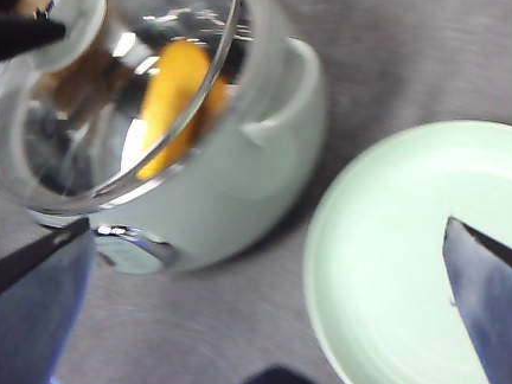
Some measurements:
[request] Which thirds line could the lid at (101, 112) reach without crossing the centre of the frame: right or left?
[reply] Left.
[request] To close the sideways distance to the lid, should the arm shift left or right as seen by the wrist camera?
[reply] Left.
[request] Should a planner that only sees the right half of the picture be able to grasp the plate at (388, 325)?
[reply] Yes.
